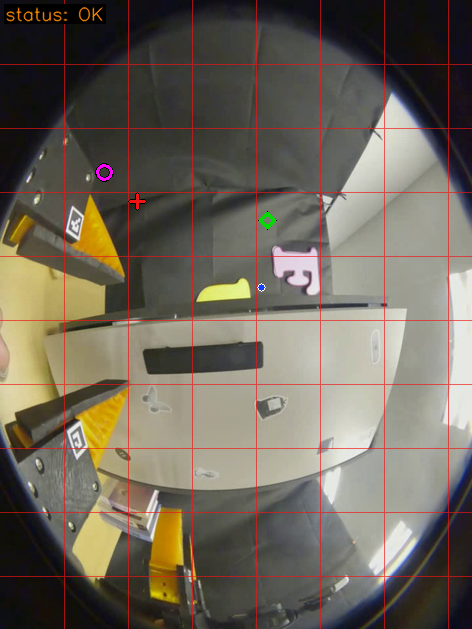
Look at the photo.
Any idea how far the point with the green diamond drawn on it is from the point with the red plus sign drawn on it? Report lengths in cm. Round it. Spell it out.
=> Sixty-three centimetres.
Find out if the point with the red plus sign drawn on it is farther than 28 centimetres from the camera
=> Yes.
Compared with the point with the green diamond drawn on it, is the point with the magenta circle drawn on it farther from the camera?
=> No.
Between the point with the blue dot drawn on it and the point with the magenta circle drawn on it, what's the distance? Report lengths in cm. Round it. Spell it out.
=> Eighty-five centimetres.
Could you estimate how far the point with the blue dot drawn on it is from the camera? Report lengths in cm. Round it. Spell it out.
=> Eighty-three centimetres.
